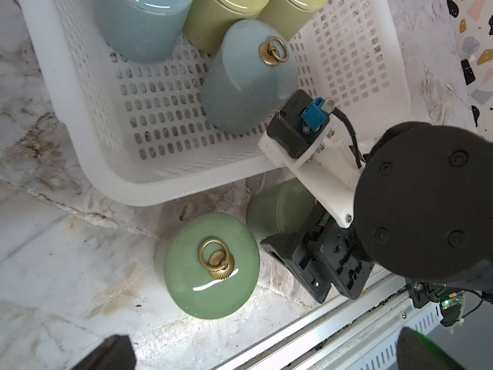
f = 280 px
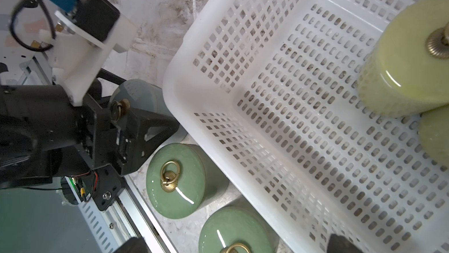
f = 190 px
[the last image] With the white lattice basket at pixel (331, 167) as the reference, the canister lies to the left in the picture.
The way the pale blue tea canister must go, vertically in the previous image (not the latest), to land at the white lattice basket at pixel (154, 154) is down.
